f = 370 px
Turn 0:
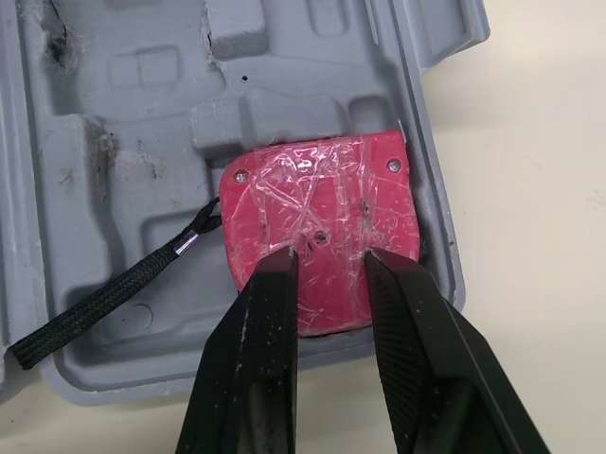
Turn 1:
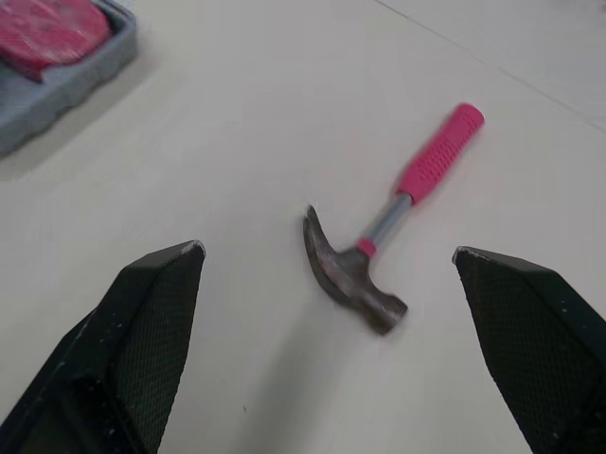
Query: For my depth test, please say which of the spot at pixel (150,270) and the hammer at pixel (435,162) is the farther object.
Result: The hammer at pixel (435,162).
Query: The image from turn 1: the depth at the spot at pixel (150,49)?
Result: Approx. 9.2 in.
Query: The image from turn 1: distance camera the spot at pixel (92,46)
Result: Approx. 8.1 in.
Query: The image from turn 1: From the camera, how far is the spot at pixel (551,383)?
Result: Approx. 2.5 in.
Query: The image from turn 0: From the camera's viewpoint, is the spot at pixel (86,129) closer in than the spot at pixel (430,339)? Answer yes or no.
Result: No.
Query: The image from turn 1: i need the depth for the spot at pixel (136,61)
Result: Approx. 8.9 in.
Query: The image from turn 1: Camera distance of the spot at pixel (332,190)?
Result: Approx. 8.6 in.
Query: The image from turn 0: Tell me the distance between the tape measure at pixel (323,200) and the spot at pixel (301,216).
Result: Approx. 0.3 in.
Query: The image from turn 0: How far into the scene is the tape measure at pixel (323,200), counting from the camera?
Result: Approx. 4.1 in.
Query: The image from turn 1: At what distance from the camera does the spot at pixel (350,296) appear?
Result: Approx. 7.1 in.
